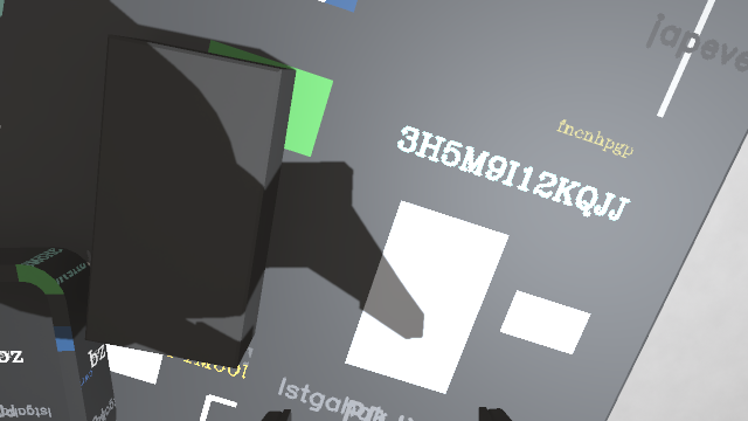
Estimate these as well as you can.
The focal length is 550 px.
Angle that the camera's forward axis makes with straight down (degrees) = 14
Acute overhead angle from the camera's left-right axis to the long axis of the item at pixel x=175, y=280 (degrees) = 79
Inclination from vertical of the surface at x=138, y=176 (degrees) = 90
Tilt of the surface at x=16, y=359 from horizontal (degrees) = 0
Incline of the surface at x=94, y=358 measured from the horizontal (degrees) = 90
